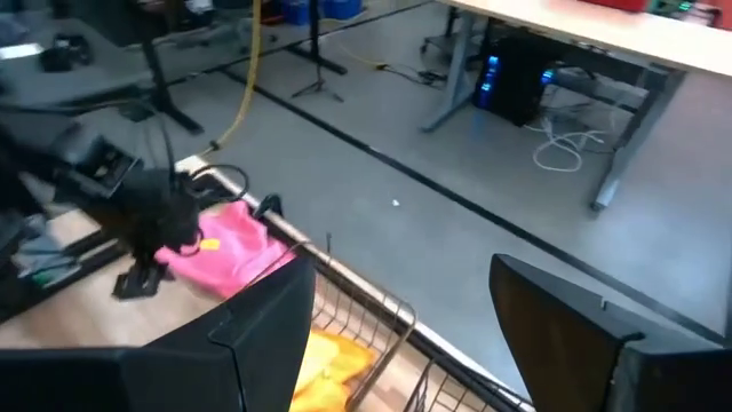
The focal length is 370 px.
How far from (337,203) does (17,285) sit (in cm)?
157.1

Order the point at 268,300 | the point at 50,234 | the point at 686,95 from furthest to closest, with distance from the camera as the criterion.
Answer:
1. the point at 686,95
2. the point at 50,234
3. the point at 268,300

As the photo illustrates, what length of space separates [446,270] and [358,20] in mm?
3660

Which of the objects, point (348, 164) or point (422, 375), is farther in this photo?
point (348, 164)

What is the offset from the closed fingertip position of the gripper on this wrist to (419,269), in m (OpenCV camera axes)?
(0.204, 0.287, 1.690)

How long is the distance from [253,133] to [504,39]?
1.882 m

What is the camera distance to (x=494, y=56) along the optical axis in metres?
2.739

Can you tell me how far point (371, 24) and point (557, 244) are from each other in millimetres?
3450

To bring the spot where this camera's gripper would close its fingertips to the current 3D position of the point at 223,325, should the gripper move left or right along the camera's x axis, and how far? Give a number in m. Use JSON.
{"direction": "left", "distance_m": 0.037}

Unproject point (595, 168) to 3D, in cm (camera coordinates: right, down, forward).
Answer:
(148.2, -24.9, 249.1)

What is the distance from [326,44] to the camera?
3.830 metres

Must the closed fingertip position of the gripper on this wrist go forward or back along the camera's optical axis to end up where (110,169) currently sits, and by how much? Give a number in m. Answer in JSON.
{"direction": "forward", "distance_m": 0.348}

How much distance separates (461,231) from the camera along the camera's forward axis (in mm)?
1997

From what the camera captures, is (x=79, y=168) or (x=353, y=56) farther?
(x=353, y=56)

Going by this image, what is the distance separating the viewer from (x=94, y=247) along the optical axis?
0.692 m

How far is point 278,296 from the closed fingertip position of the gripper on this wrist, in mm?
44

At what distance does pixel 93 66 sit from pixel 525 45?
249.7cm

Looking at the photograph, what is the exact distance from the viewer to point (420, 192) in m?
2.204

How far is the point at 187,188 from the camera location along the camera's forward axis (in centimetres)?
51.6

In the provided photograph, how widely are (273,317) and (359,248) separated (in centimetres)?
180.5

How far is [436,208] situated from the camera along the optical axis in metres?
2.112

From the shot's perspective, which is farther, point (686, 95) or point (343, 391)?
point (686, 95)

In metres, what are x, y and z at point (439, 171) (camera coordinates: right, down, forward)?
(0.414, -0.221, 2.375)

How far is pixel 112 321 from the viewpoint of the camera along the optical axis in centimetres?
60.2

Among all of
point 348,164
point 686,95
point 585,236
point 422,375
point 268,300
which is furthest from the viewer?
point 686,95

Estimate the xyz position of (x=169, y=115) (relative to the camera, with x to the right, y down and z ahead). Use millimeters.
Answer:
(-1465, -650, 2653)

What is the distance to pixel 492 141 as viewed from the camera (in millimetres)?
2660
